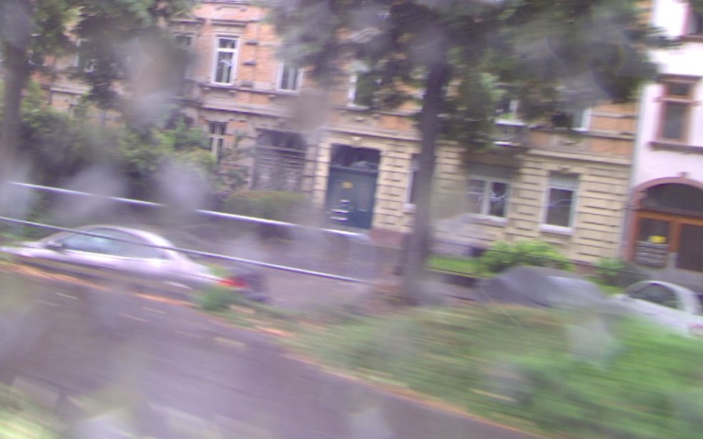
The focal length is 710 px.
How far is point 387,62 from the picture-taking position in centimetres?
1755

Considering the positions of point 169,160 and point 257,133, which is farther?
point 257,133

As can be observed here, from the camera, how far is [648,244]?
26.9 metres

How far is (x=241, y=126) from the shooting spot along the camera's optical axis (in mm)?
30003

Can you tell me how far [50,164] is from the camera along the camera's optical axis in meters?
24.2

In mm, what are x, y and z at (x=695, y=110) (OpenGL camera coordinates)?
(11752, 3701, -26295)

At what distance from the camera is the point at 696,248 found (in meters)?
26.7

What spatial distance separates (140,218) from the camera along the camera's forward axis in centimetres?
2361

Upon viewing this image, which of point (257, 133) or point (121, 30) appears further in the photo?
point (257, 133)

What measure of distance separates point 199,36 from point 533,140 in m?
14.4

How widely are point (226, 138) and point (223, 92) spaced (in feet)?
6.37

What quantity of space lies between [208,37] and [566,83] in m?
18.9

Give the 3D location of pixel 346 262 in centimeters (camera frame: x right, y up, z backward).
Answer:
(-22, -128, -2254)

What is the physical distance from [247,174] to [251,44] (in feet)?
18.7

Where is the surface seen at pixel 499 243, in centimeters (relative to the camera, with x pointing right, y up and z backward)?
(473, -73, -2426)

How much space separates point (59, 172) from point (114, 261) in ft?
53.4

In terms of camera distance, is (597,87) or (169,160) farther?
(169,160)

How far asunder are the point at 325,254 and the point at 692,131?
533 inches

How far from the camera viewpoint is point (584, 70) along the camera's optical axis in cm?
1564

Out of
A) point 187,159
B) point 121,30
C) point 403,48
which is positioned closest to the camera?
point 403,48

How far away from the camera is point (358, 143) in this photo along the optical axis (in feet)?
94.6

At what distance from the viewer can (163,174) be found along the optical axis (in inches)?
933

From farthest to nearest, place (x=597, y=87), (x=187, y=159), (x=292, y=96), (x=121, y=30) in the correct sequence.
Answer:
1. (x=292, y=96)
2. (x=187, y=159)
3. (x=121, y=30)
4. (x=597, y=87)
